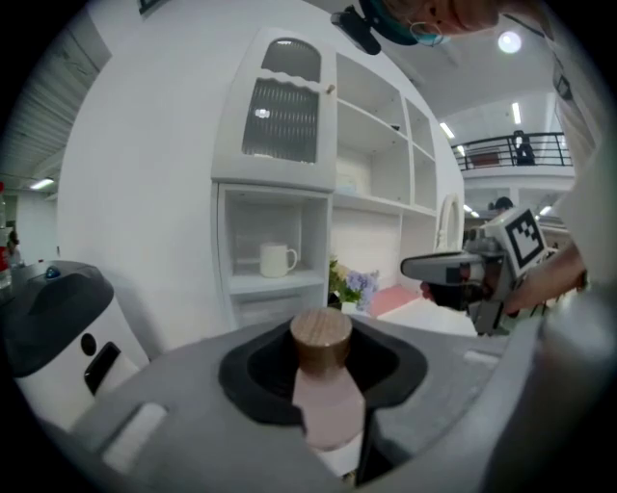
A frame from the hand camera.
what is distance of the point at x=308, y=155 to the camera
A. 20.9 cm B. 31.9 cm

B.

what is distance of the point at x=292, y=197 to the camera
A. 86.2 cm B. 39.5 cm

B.

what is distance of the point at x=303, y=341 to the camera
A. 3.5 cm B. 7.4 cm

B.

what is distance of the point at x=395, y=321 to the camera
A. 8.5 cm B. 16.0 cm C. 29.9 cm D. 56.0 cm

D.

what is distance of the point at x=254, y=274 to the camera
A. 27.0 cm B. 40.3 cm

B.

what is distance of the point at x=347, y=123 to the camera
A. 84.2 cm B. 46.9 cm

B.

